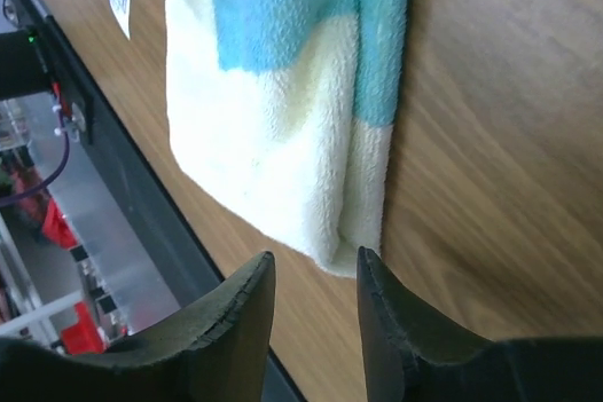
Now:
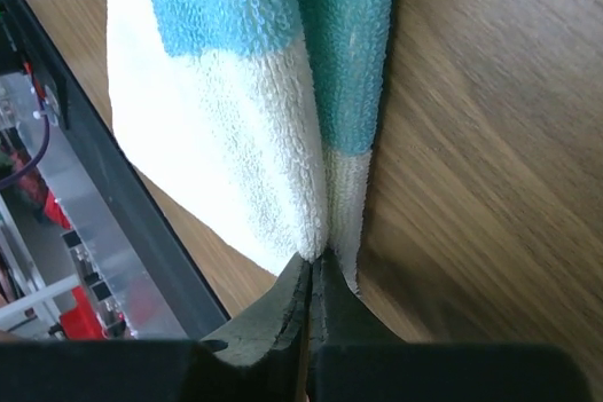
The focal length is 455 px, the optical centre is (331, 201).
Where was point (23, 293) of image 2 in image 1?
[19, 312]
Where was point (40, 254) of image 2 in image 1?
[36, 274]
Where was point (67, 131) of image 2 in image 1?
[89, 146]
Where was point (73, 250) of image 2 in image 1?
[80, 264]
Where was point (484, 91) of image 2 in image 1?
[476, 99]
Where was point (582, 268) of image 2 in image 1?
[550, 228]
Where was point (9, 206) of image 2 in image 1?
[9, 225]
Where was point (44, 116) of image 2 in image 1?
[64, 132]
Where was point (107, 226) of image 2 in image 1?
[121, 236]
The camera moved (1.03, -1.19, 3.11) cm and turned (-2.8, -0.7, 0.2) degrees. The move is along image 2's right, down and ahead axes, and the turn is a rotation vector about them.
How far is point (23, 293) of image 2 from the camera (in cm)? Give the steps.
In image 1: (19, 312)
Lens distortion: small
With the camera's turn undone = (19, 312) rotated by (2.8, 0.7, -0.2) degrees = (31, 289)
Parallax in x = 31 − 23 = 8 px, too small to triangulate
Depth ≈ 180.0 cm
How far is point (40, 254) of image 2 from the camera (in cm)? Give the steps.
In image 1: (36, 274)
Lens distortion: small
With the camera's turn undone = (36, 274) rotated by (2.8, 0.7, -0.2) degrees = (46, 252)
Parallax in x = 46 − 40 = 6 px, too small to triangulate
Depth ≈ 208.8 cm
